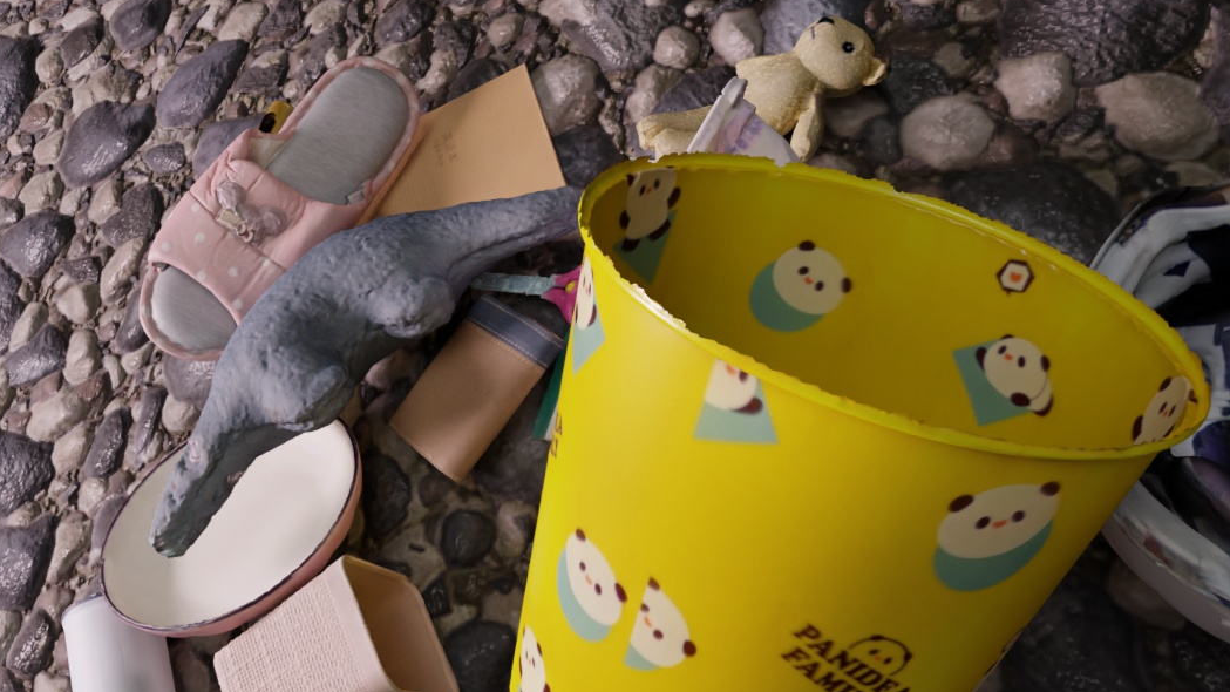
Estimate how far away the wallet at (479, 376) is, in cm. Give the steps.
Edges: (541, 300), (425, 460)
Physical span ≈ 13.0 cm
Span in pixels = √((541 − 425)² + (460 − 300)²) = 198 px
Focal length ≈ 1080 px
Depth = focal length × physical span / span in pixels = 1080 × 13.0 / 198 = 70.9 cm
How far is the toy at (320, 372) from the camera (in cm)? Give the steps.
Edges: (151, 538), (581, 189)
Physical span ≈ 37.0 cm
Span in pixels = √((581 − 151)² + (538 − 189)²) = 554 px
Depth = focal length × physical span / span in pixels = 1080 × 37.0 / 554 = 72.1 cm
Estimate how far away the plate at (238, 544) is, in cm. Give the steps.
Edges: (107, 528), (349, 528)
Physical span ≈ 16.2 cm
Span in pixels = 349 − 107 = 242 px
Depth = focal length × physical span / span in pixels = 1080 × 16.2 / 242 = 72.3 cm
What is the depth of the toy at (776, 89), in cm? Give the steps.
Edges: (652, 156), (865, 31)
Physical span ≈ 15.7 cm
Span in pixels = √((865 − 652)² + (156 − 31)²) = 247 px
Depth = focal length × physical span / span in pixels = 1080 × 15.7 / 247 = 68.6 cm
